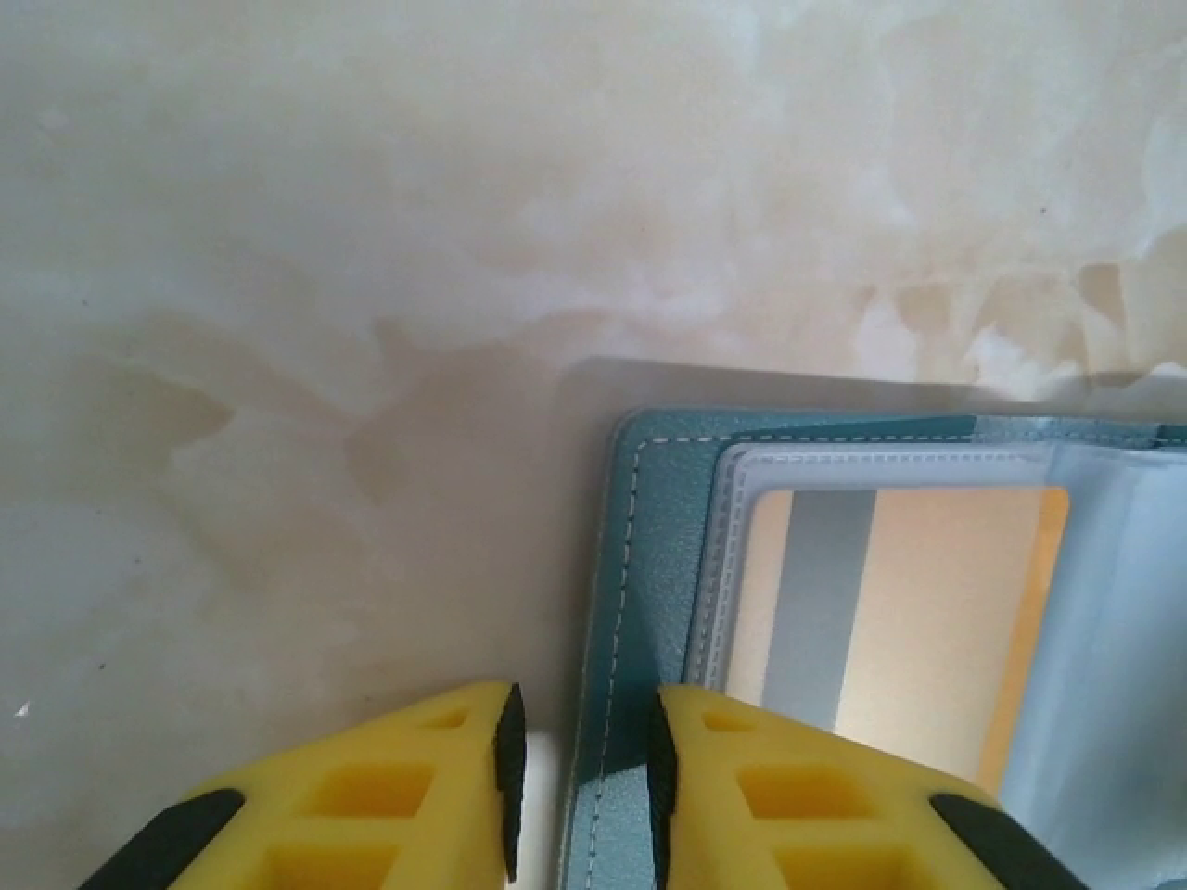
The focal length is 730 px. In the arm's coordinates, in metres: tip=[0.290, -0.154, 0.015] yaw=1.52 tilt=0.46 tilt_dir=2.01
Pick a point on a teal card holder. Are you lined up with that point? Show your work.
Teal card holder: pixel (653, 538)
Spot straight below the gripper: (587, 717)
Error right in the image ≈ 0.008 m
Error up in the image ≈ 0.024 m
Image right, in the arm's axes = (cos(yaw), sin(yaw)) = (cos(1.52), sin(1.52)) = (0.051, 0.999)
Image up, in the arm's axes = (-sin(yaw), cos(yaw)) = (-0.999, 0.051)
Move = error right × image right + error up × image up = 0.008 × (0.051, 0.999) + 0.024 × (-0.999, 0.051) = (-0.024, 0.009) m
Target = tip + move = (0.290, -0.154) + (-0.024, 0.009) = (0.266, -0.145) m
Distance to move = √((-0.024)² + 0.009²) = 0.026 m
Lined up (within 0.02 m)? 0.026 ≥ 0.02, so no
